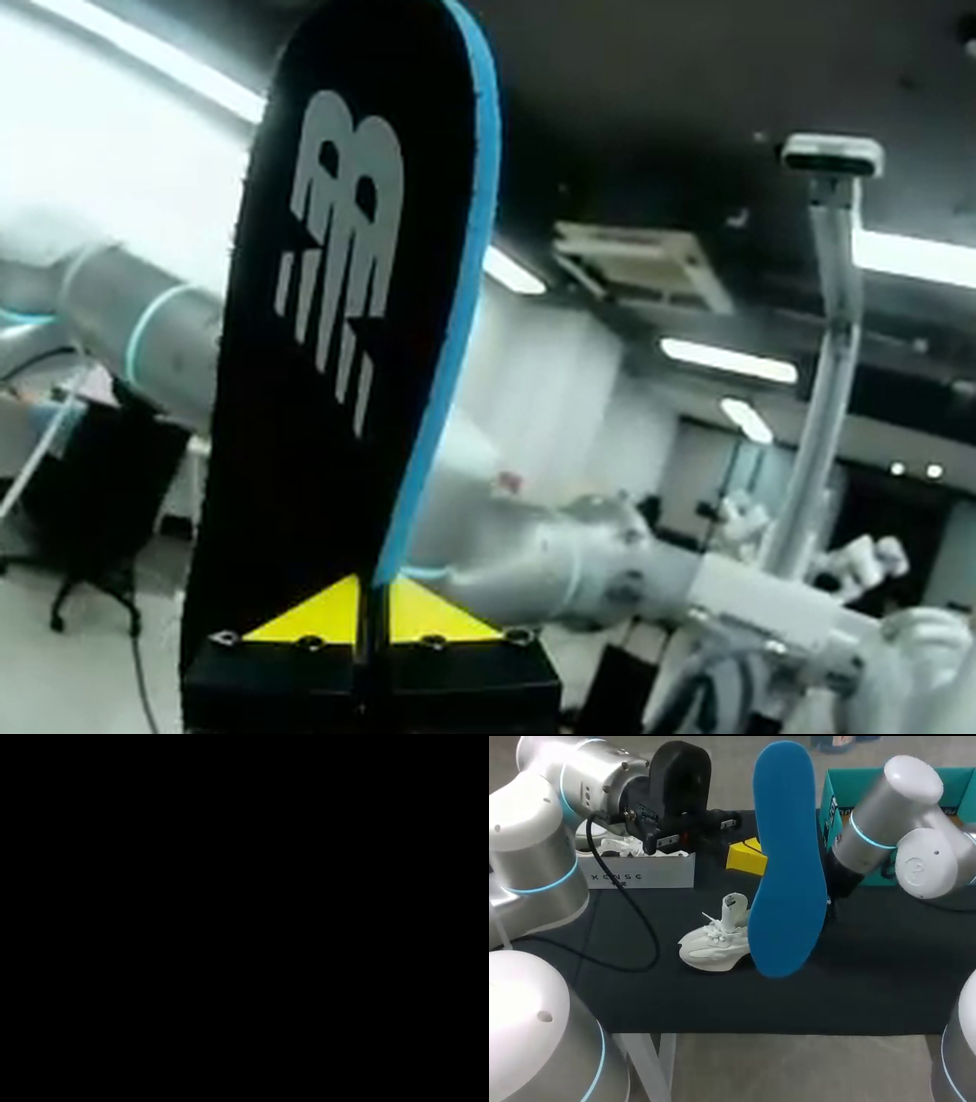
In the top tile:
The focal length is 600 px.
(1) What's the 3D distance the spot at (x=120, y=413) to the spot at (x=120, y=81)?
Solution: about 6.3 ft
(2) From where this photo was taken, how far away is the spot at (x=43, y=27)?
Solution: about 6.5 ft
(3) Which lies at the greater depth: the spot at (x=647, y=462) or the spot at (x=10, y=167)?
Solution: the spot at (x=647, y=462)
(4) what depth is the spot at (x=120, y=81) at
Solution: about 7.9 ft
(5) distance from the spot at (x=647, y=462) to the spot at (x=195, y=88)?
Solution: about 17.5 ft
(6) What's the camera depth reading for the spot at (x=477, y=698)?
Solution: about 0.3 ft
(7) Quick one: depth of the spot at (x=195, y=88)?
Solution: about 8.9 ft
